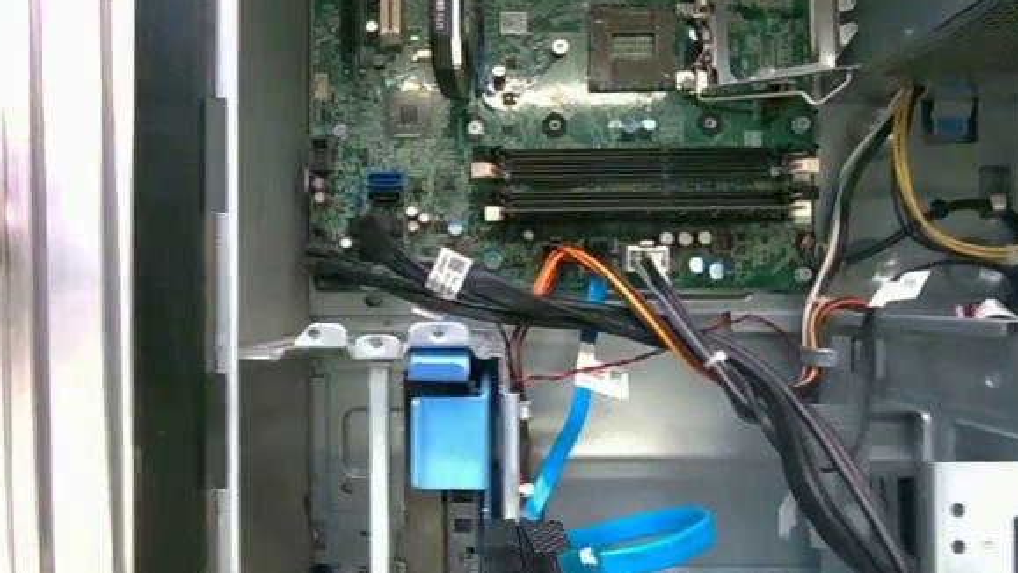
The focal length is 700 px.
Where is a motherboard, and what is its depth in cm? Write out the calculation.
Position in the image: (516, 69)
Opposite edges: (313, 72), (781, 72)
Size in pixels = 781 - 313 = 468 px
True size ≈ 22.1 cm
Distance from the camera = focal length × true size / size in pixels = 700 × 22.1 / 468 = 33.1 cm
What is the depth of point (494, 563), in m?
0.143
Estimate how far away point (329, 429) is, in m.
0.355
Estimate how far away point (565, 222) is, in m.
0.334
